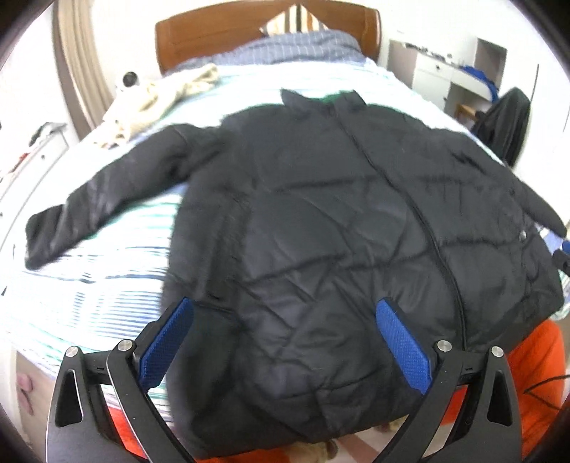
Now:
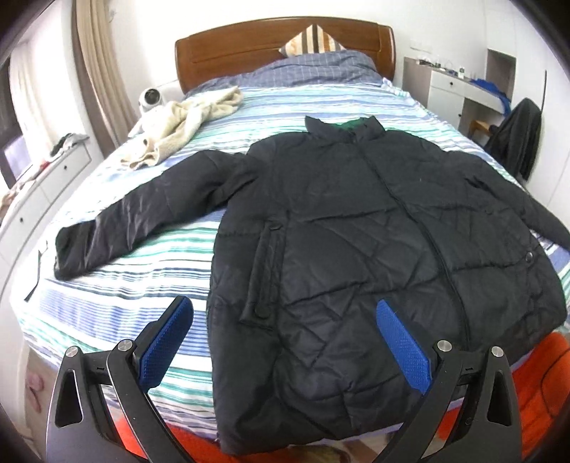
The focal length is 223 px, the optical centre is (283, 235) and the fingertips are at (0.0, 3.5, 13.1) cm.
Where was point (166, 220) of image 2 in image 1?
[128, 197]
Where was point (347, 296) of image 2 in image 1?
[320, 273]
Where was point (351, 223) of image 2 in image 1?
[326, 192]
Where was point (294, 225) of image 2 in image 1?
[260, 194]
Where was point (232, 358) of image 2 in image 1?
[183, 346]
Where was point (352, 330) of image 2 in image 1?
[326, 313]
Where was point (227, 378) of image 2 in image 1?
[179, 369]
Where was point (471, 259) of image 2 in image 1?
[462, 233]
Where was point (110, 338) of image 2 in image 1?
[72, 326]
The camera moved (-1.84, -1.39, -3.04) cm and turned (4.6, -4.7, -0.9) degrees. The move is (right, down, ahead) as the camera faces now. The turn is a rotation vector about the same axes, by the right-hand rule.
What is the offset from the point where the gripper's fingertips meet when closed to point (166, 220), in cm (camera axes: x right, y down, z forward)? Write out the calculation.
Match in image 1: (128, 197)
Lens distortion: too large to triangulate
Estimated depth ≈ 31.5 cm
Right of the camera ≈ -18.4 cm
Down from the camera ≈ -2.3 cm
From the fingertips = (right, down, depth) - fingertips = (-18.4, -2.3, 31.5) - (0.0, 3.5, 13.1) = (-18.4, -5.8, 18.4) cm
Between the fingers? no
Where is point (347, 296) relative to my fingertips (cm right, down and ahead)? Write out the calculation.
Match in image 1: (320, 273)
Lens distortion: small
With the camera's turn undone = (320, 273) rotated by (-4.6, 4.7, 0.9) degrees = (339, 293)
Disparity in x = 339 - 347 = -8 px, too small to triangulate
Estimated depth ≈ 20.4 cm
Right of the camera ≈ 6.2 cm
Down from the camera ≈ 5.9 cm
From the fingertips = (right, down, depth) - fingertips = (6.2, 5.9, 20.4) - (0.0, 3.5, 13.1) = (6.2, 2.4, 7.3) cm
Between the fingers? no
